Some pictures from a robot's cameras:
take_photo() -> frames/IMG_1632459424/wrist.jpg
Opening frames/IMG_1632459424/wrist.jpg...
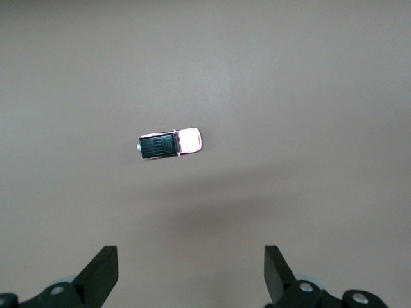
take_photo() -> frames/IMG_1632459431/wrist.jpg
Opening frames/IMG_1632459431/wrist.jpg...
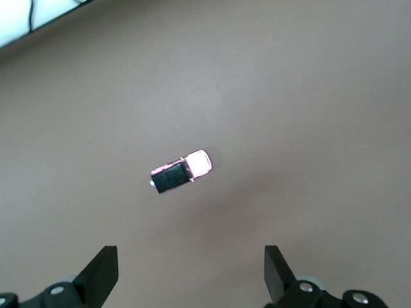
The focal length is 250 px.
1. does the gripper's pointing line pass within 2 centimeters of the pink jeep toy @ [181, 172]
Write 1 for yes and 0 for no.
0
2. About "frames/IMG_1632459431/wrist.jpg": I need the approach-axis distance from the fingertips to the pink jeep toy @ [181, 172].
The pink jeep toy @ [181, 172] is 34.5 centimeters ahead.
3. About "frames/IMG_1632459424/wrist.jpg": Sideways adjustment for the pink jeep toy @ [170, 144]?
Probably 6.5 centimeters left.
